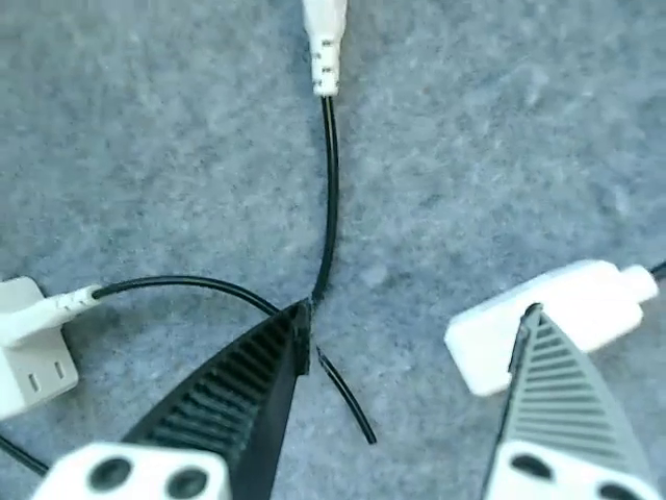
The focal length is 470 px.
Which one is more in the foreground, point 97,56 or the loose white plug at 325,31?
The loose white plug at 325,31 is the nearer one.

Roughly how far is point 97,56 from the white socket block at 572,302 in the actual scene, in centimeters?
About 18.1 cm.

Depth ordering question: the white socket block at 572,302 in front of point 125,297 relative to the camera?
yes

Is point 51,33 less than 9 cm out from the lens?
no

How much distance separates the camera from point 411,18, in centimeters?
The depth is 14.8 cm.

